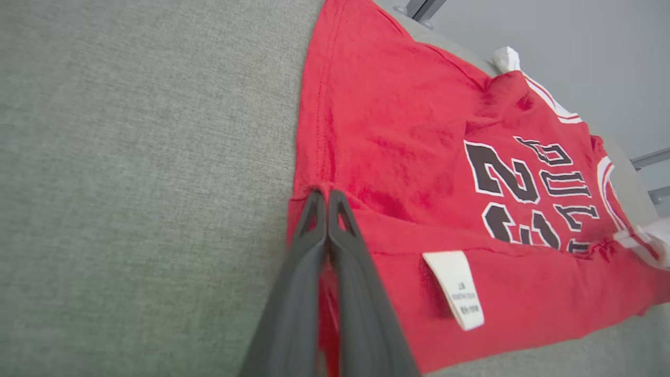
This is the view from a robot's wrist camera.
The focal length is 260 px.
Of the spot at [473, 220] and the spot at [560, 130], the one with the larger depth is the spot at [560, 130].
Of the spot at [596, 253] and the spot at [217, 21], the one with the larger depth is the spot at [596, 253].
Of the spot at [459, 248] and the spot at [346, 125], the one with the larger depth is the spot at [346, 125].
